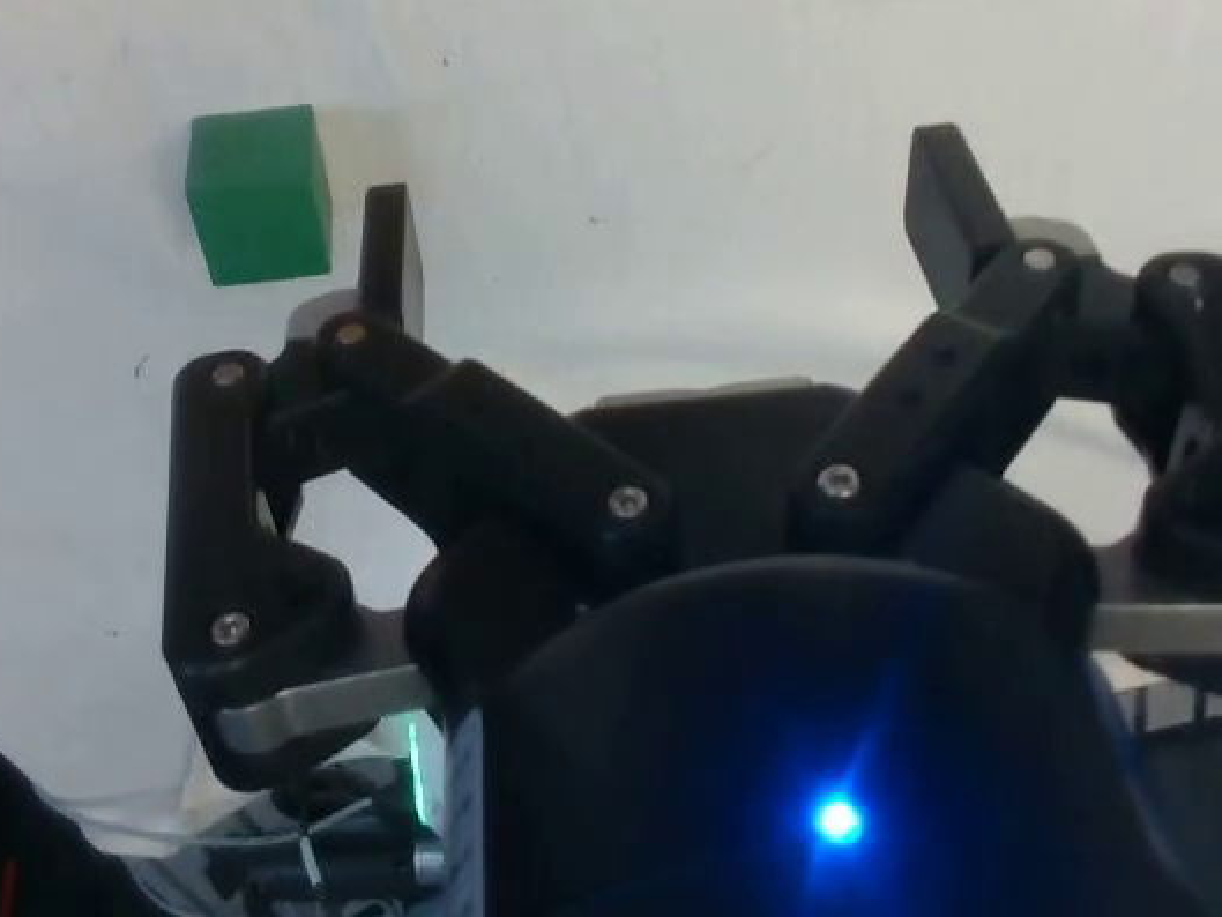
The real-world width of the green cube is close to 54 mm.
